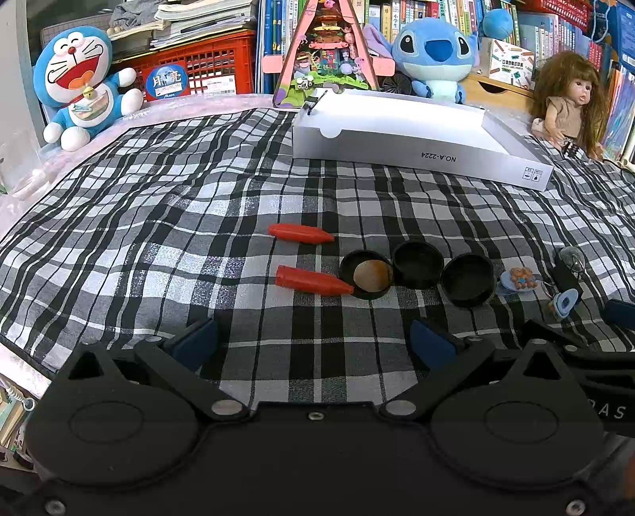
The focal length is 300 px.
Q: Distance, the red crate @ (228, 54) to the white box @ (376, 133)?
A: 40.1 cm
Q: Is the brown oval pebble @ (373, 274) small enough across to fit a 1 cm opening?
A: No
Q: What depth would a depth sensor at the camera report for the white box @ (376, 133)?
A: 26.6 cm
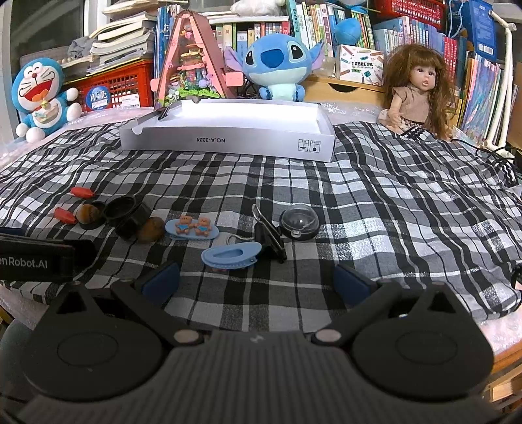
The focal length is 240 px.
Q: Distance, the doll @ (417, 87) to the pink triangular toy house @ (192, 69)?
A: 50.7 cm
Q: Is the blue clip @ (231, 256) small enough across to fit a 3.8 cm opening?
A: Yes
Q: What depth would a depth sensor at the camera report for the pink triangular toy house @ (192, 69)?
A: 46.3 cm
